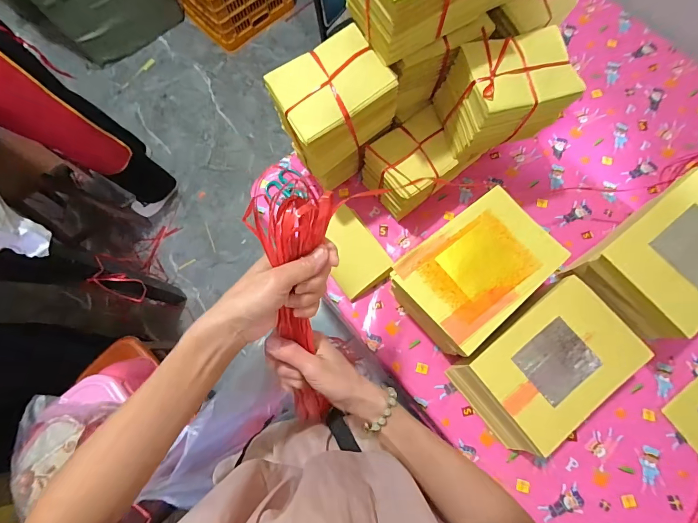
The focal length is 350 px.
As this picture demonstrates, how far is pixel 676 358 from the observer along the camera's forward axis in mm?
627

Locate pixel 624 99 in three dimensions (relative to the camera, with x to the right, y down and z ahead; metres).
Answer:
(0.626, -0.369, 0.791)

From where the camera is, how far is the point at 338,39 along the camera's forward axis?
51.2 cm

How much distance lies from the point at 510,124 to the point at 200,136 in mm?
1430

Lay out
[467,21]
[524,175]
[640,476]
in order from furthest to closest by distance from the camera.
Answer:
1. [524,175]
2. [640,476]
3. [467,21]

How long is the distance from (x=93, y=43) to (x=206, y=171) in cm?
76.6

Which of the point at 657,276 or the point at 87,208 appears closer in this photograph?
the point at 657,276

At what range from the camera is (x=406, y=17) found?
41.7cm

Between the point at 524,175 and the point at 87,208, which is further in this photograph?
the point at 87,208

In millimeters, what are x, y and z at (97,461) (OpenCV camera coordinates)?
(-199, 159, 276)

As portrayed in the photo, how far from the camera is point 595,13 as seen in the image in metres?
0.83

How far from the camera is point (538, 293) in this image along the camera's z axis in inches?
24.24

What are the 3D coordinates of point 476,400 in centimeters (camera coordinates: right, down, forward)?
(21.5, 23.4, 58.4)

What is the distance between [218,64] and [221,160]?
51.1 cm

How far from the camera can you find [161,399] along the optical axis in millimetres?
292

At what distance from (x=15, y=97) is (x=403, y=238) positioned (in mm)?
996

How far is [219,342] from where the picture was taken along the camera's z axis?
0.986 ft

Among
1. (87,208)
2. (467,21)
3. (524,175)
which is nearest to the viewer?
(467,21)

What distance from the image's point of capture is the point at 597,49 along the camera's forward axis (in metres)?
0.82

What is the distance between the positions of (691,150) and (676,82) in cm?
17.3

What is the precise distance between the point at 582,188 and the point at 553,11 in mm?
335

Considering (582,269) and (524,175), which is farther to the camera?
(524,175)

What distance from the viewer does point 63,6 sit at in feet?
4.63
